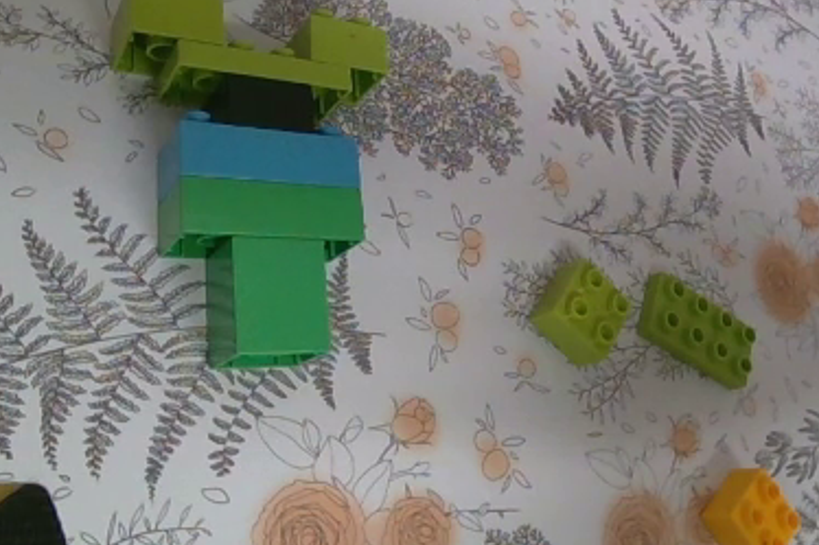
> To pick up the green block near (579, 314), how wide is it across, in mm?
The green block near (579, 314) has a width of 37 mm.
> How far from the camera would you say the green brick near (268, 309) is, in mm?
The distance between the lens and the green brick near (268, 309) is 272 mm.
> Say the depth of the orange brick near (750, 517). I need it in mm.
The estimated depth of the orange brick near (750, 517) from the camera is 364 mm.
